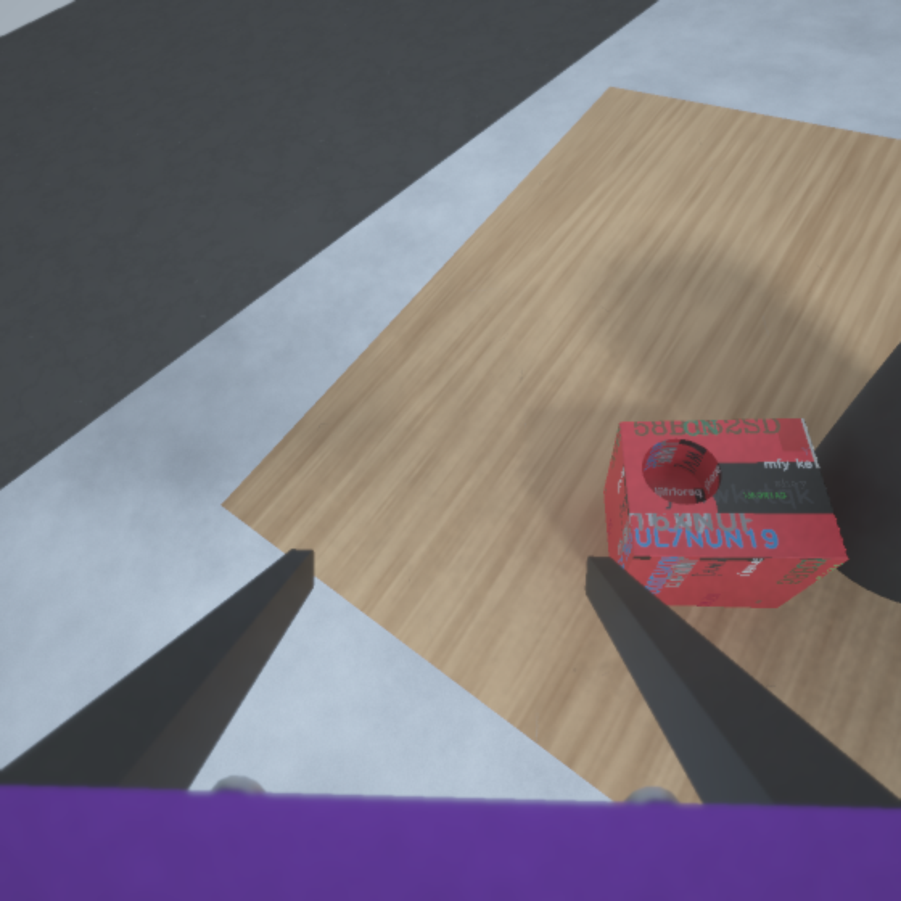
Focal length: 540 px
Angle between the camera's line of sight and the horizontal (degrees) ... 58°
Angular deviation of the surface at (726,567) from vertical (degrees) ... 0°
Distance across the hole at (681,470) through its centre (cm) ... 3.0 cm
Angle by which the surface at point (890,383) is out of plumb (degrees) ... 1°
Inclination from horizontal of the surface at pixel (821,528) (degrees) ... 0°
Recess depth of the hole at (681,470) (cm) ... 2.3 cm
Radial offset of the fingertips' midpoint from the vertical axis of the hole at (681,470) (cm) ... 10.2 cm
